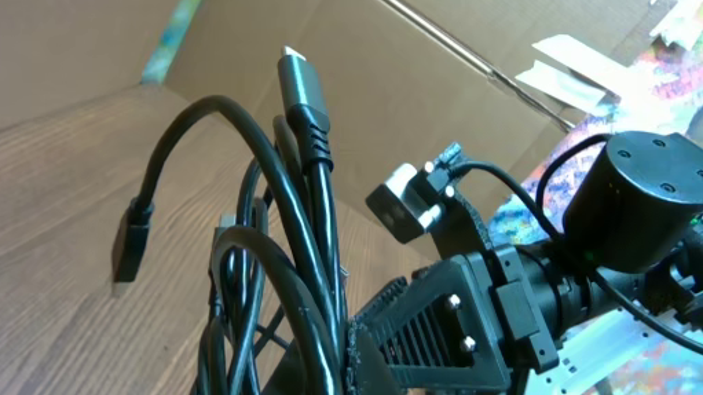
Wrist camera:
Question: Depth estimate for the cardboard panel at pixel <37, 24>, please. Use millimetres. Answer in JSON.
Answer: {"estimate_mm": 560}

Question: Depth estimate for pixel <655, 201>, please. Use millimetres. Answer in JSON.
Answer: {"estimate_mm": 219}

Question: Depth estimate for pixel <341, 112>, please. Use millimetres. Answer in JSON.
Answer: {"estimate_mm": 997}

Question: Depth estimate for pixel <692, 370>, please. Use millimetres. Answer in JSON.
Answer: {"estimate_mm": 1209}

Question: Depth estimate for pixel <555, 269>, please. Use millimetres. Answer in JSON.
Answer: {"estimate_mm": 267}

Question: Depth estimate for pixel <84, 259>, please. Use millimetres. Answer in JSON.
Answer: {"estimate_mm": 534}

